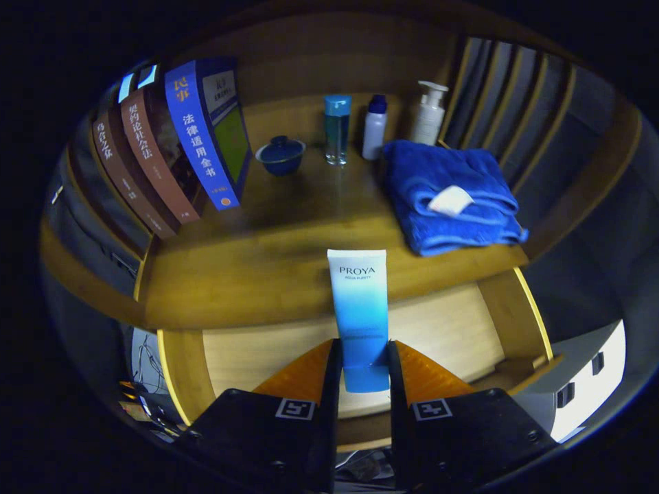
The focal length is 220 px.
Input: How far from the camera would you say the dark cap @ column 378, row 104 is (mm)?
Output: Around 261 millimeters.
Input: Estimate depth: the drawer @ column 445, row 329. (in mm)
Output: Around 292 millimeters.
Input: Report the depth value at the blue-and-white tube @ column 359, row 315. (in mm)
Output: Around 137 millimeters.
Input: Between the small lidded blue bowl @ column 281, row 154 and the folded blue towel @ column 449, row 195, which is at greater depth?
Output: The small lidded blue bowl.
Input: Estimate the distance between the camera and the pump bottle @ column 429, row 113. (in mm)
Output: Around 265 millimeters.
